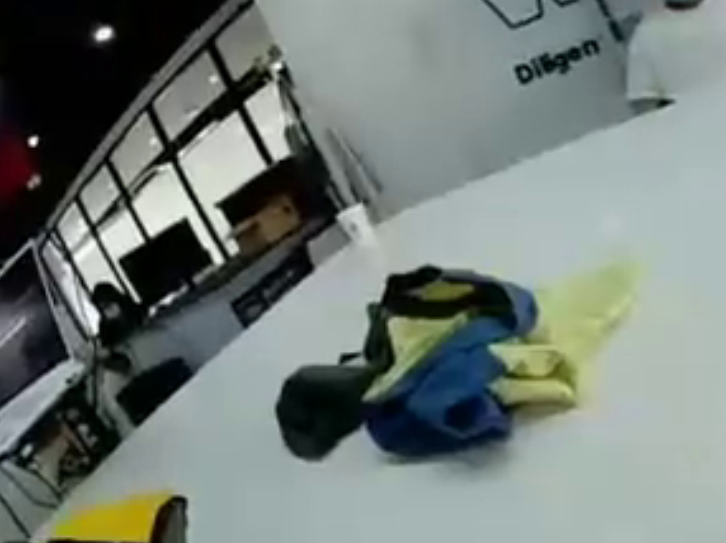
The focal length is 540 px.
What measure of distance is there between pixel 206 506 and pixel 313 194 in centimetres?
264.7

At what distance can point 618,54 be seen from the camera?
231.7 centimetres

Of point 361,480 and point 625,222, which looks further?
point 625,222

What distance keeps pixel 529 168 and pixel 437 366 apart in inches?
30.40

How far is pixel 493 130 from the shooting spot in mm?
2780

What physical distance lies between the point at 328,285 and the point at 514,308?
678mm

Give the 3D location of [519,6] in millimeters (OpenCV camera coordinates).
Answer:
(760, -1392, 2464)

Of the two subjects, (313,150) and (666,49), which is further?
(313,150)

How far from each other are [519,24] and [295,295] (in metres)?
2.152

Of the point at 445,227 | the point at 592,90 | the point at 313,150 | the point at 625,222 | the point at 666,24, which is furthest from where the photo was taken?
the point at 313,150

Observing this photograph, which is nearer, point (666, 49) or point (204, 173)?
point (666, 49)

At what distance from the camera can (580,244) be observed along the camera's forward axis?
508mm

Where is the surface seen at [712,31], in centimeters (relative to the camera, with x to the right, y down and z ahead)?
(103.2, -75.4, 126.5)

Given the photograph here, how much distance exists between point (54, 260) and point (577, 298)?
7011mm

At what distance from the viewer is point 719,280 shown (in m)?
0.304

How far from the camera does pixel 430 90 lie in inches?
110.87

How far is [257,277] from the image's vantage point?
2576mm

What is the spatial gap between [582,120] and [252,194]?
2556 mm

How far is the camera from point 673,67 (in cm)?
137.8

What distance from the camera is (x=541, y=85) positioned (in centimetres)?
257.9

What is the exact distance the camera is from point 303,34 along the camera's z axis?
2913 mm

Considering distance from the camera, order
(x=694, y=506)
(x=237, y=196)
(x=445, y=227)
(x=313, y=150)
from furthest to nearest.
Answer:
(x=237, y=196), (x=313, y=150), (x=445, y=227), (x=694, y=506)

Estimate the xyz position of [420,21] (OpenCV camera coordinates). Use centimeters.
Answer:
(26.5, -136.0, 268.8)
